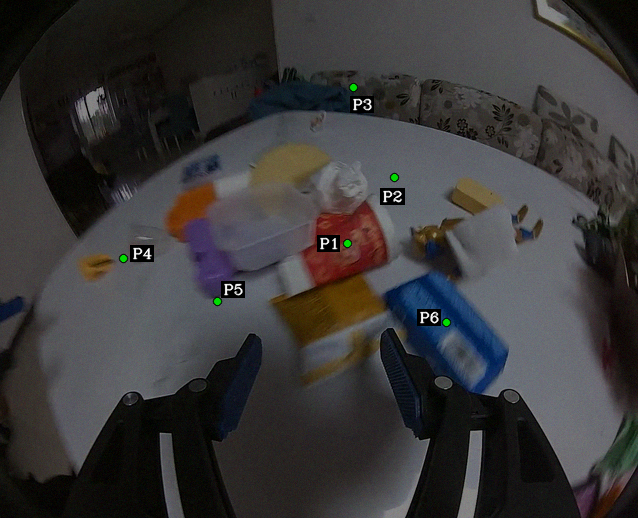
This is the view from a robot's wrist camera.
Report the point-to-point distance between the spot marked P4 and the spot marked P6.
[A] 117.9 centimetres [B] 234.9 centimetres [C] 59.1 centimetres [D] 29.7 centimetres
D
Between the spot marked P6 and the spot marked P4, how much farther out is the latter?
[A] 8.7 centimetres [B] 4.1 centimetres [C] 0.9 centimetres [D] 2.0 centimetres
A
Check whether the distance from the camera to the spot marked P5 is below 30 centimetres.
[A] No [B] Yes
B
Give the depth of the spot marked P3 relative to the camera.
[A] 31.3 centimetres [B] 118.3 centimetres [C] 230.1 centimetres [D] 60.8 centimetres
B
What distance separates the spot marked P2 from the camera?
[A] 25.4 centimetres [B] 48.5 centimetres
A
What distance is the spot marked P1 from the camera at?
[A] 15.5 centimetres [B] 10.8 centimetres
A
